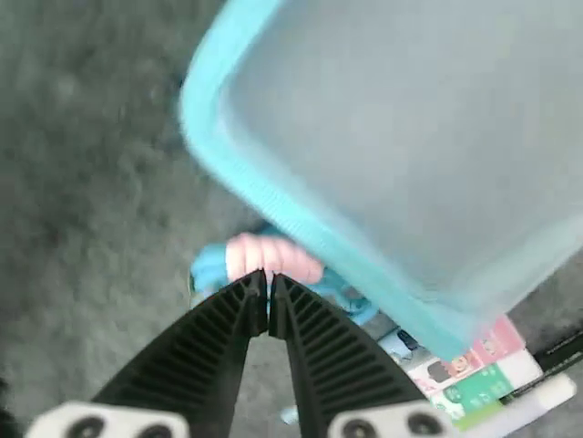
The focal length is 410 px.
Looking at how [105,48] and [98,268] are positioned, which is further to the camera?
[98,268]

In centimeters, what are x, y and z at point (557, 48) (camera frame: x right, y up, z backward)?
(8.6, 5.7, -13.7)

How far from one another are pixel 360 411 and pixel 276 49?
11.0 centimetres

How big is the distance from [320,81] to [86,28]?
7.7 centimetres

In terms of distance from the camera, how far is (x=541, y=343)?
0.583 feet

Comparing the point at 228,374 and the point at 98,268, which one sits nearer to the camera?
the point at 228,374

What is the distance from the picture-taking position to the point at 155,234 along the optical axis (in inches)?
6.20

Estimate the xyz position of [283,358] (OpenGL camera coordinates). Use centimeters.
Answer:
(-0.7, -6.0, -17.8)

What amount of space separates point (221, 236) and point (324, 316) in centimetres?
6.4

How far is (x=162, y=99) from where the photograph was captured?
141mm

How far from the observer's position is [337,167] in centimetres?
14.9

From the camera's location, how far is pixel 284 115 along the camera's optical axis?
0.467 ft

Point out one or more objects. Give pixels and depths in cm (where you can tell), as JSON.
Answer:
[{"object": "pink ribbed charm", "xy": [291, 256], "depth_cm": 14.4}, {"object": "pink-and-blue strap", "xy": [264, 258]}]

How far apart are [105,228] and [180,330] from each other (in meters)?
0.08

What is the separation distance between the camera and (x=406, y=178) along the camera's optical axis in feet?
0.49

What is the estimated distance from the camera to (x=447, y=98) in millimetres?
141

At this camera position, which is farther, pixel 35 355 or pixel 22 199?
pixel 35 355

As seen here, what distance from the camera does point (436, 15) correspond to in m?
0.13
